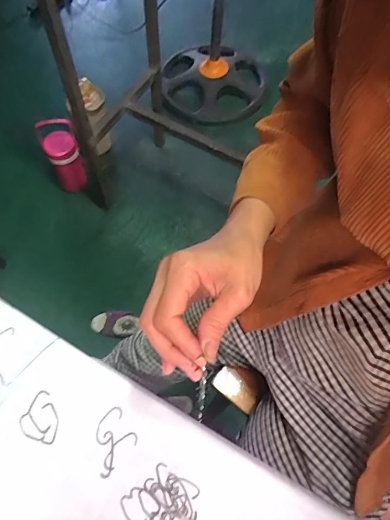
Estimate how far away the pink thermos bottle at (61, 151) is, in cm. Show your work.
Edge pixels: (51, 118), (74, 193)
Actual size ≈ 27.6 cm
Size in the image = √((74 − 51)² + (193 − 118)²) = 78 px
Focal length ≈ 380 px
Distance = focal length × actual size ÷ size in the image = 380 × 27.6 ÷ 78 = 134.5 cm
